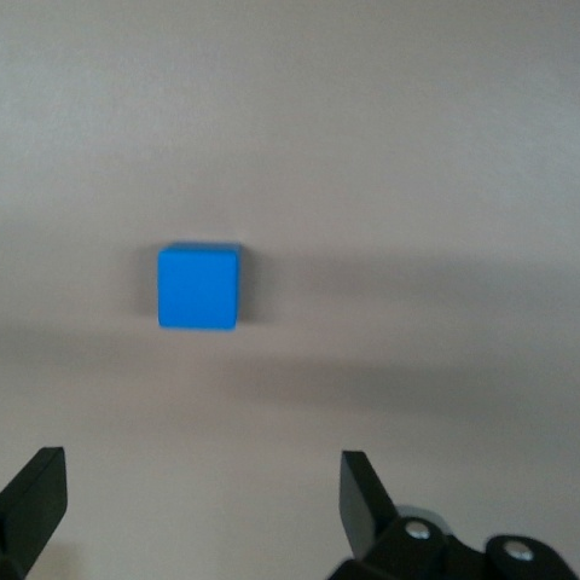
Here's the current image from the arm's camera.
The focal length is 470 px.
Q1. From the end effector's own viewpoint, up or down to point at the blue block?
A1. To point right at the blue block, the image-frame shift for the gripper is up.

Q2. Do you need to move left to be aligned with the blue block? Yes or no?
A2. yes

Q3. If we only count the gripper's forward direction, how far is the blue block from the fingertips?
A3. In the gripper's forward direction, the gap from the tips to the blue block measures 12.7 centimetres.

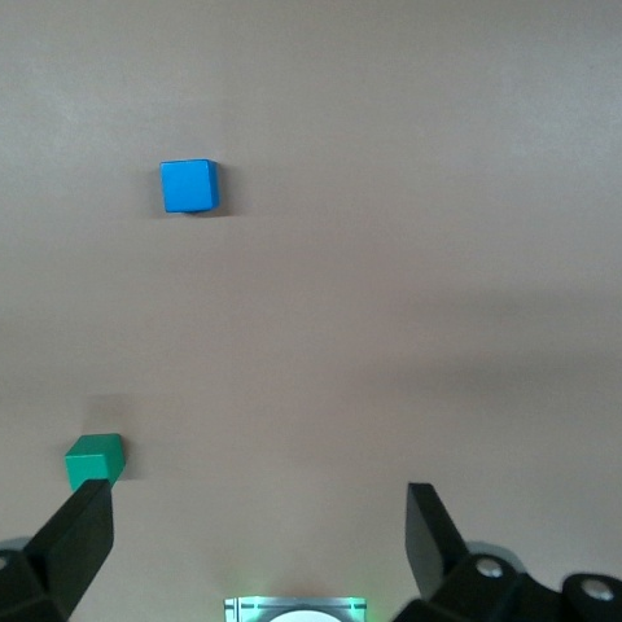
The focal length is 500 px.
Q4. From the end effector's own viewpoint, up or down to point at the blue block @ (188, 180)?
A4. To point right at the blue block @ (188, 180), the image-frame shift for the gripper is up.

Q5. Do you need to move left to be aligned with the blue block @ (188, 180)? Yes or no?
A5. yes

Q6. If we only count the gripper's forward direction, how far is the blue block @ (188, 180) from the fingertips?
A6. In the gripper's forward direction, the gap from the tips to the blue block @ (188, 180) measures 35.7 centimetres.

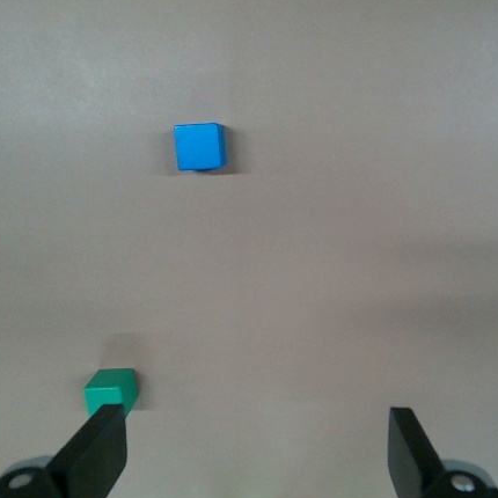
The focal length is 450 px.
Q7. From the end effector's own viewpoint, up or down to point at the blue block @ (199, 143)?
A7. To point right at the blue block @ (199, 143), the image-frame shift for the gripper is up.

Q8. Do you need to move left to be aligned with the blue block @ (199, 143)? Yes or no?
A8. yes

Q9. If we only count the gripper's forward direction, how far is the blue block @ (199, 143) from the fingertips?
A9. In the gripper's forward direction, the gap from the tips to the blue block @ (199, 143) measures 35.1 centimetres.

